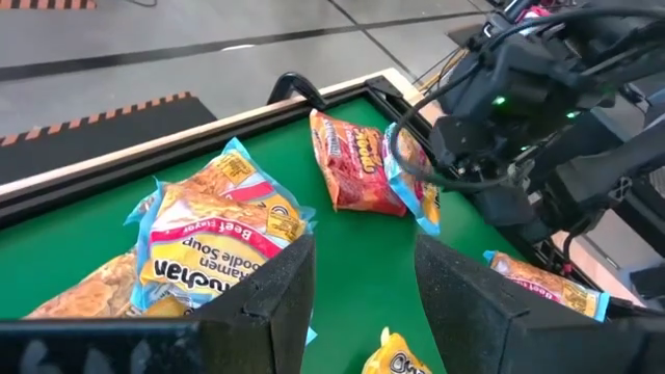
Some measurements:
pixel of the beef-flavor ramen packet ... <216, 222>
